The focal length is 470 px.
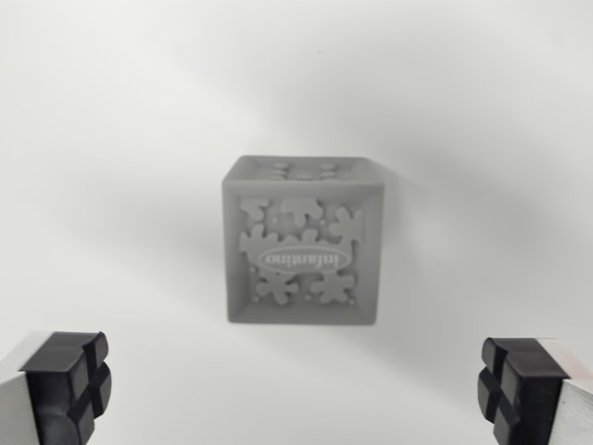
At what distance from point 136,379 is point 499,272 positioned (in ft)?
0.603

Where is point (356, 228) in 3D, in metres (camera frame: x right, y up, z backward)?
(0.018, -0.002, -0.160)

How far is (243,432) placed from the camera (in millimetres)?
244

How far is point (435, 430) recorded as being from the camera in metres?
0.242

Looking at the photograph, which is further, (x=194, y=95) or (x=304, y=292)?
(x=194, y=95)

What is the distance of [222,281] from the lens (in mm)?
221

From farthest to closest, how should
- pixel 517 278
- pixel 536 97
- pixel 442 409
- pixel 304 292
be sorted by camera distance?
pixel 442 409 → pixel 517 278 → pixel 536 97 → pixel 304 292

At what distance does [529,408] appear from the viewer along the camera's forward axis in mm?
90

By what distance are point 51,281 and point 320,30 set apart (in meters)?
0.166

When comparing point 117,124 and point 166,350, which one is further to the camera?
point 166,350

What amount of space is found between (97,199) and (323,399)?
0.476 ft

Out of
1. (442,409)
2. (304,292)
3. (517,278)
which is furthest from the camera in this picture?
(442,409)

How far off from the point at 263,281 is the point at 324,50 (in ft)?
0.317

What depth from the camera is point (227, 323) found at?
0.745ft

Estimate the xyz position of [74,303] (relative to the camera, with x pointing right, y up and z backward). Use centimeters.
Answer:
(-10.9, -3.8, -22.5)

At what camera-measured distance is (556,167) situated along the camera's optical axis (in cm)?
20.4

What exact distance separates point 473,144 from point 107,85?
15.6 cm

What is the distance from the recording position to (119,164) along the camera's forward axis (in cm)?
20.6

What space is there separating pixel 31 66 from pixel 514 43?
196 millimetres

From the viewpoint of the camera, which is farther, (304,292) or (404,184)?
(404,184)

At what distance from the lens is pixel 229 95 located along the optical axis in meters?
0.197

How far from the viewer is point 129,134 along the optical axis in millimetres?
202

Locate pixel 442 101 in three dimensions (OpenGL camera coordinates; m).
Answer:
(0.058, 0.051, -0.196)
